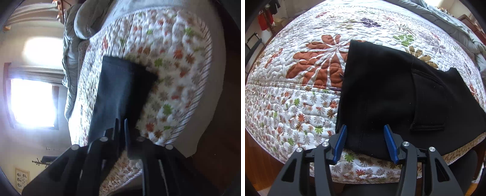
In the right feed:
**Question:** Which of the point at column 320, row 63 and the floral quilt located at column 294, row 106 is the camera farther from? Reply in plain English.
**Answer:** The point at column 320, row 63 is the more distant one.

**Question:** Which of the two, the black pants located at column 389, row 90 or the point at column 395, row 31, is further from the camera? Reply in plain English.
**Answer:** The point at column 395, row 31 is the more distant one.

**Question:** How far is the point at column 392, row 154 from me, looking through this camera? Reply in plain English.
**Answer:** 2.8 in, roughly.

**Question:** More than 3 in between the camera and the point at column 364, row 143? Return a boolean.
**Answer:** True

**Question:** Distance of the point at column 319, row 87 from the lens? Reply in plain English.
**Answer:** Maybe 5.7 in.

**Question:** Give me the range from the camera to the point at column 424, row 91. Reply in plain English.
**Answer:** Looks like 4.9 in.

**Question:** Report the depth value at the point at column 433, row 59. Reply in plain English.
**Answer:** 7.9 in from the camera.

